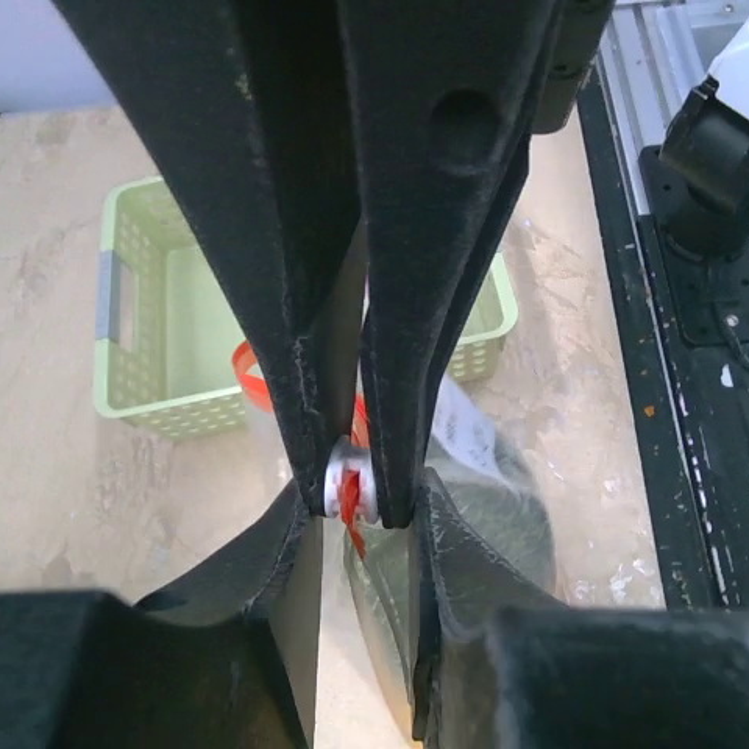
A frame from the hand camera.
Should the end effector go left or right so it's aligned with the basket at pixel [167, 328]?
left
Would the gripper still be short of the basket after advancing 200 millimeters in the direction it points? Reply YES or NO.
YES
